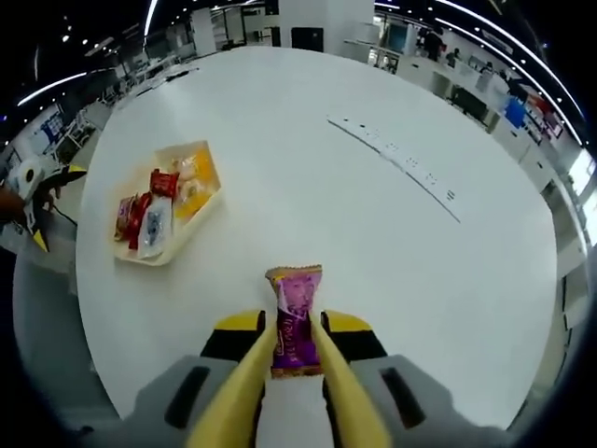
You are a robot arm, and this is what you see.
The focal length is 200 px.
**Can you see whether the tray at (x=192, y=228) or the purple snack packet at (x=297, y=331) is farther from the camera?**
The tray.

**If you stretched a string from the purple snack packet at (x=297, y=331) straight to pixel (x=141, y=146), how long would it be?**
~51.4 cm.

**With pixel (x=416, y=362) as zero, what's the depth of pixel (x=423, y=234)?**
~7.4 cm.

